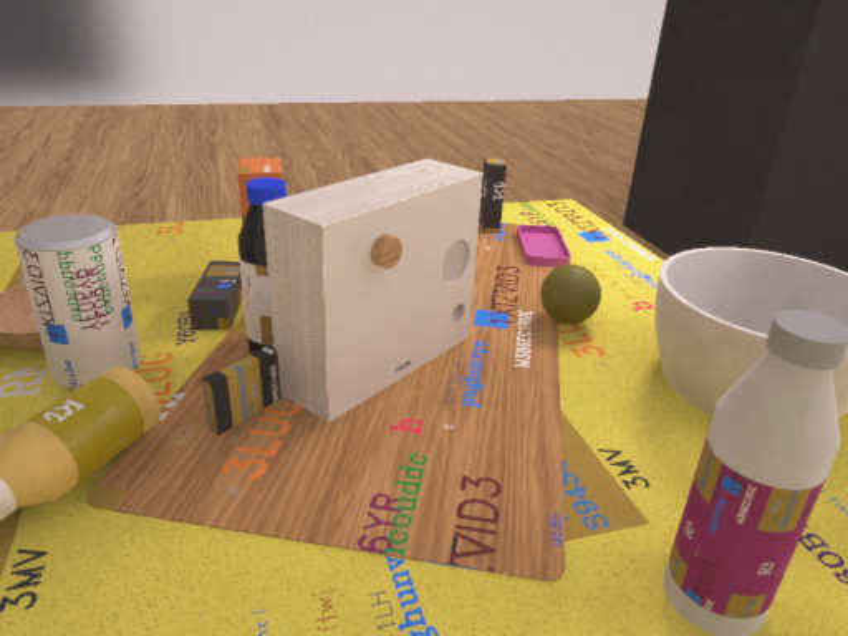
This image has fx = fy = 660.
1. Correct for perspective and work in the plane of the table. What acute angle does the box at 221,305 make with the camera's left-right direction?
Approximately 87 degrees.
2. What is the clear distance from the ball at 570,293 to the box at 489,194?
Approximately 204 mm.
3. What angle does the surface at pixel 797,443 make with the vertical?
Approximately 22 degrees.
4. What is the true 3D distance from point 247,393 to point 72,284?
Approximately 144 mm.
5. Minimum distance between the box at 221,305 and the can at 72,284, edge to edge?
Approximately 54 mm.
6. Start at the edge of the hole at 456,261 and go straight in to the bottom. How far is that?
Approximately 5 mm.
